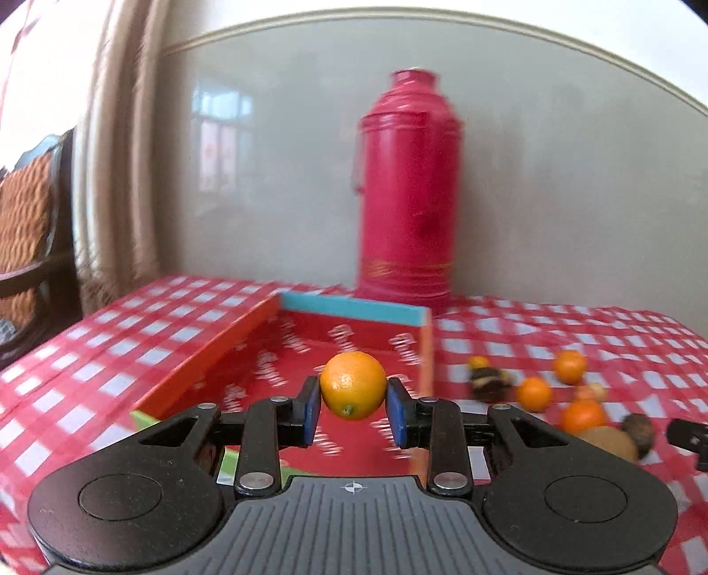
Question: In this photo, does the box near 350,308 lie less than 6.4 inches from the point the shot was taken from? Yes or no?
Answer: No

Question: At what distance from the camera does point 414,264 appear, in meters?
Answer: 0.439 meters

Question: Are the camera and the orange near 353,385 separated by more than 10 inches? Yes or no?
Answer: No

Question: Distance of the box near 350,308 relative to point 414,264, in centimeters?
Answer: 13.0 centimeters

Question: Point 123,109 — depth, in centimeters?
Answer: 47.5 centimeters

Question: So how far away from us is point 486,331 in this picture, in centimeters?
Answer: 42.6 centimeters

